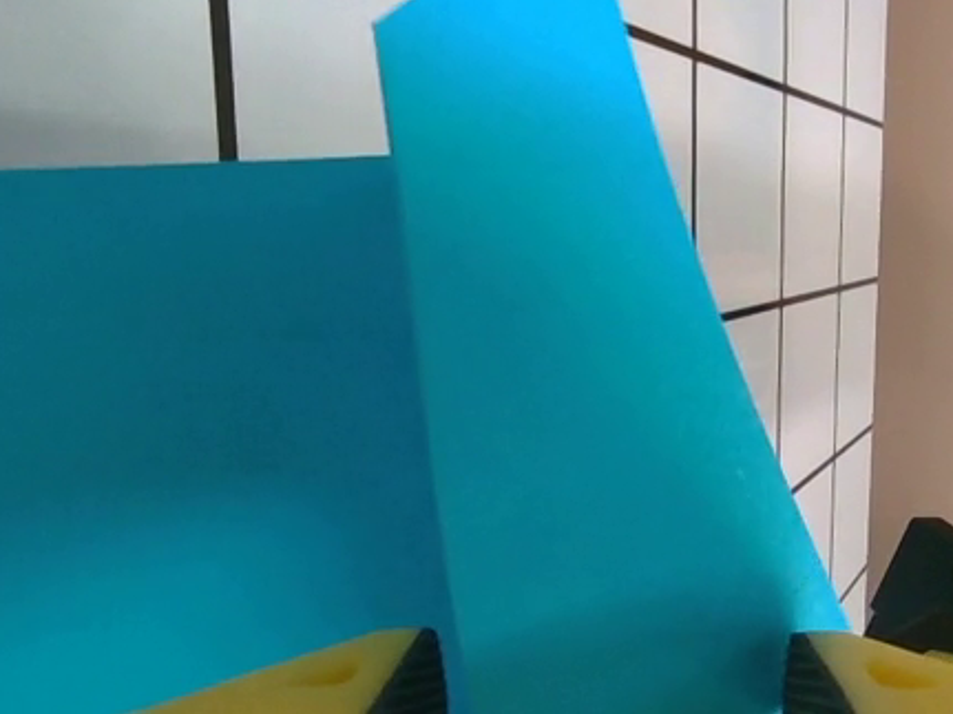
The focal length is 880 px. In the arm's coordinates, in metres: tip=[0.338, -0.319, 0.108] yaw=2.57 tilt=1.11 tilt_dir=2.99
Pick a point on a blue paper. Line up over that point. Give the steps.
Blue paper: at (637, 573)
Going straight down, the gripper lands at: (614, 670)
Offset right in the image: about 0.003 m
Offset up in the image: about 0.009 m
Image right, in the arm's axes = (cos(yaw), sin(yaw)) = (cos(2.57), sin(2.57)) = (-0.841, 0.541)
Image up, in the arm's axes = (-sin(yaw), cos(yaw)) = (-0.541, -0.841)
Move = offset right * image right + offset up * image up = 0.003 * (-0.841, 0.541) + 0.009 * (-0.541, -0.841) = (-0.007, -0.006) m
Target = tip + move = (0.338, -0.319) + (-0.007, -0.006) = (0.331, -0.325) m
Length of the move = sqrt((-0.007)^2 + (-0.006)^2) = 0.009 m
Lined up before moving (within 0.02 m)? 0.009 < 0.02, so yes
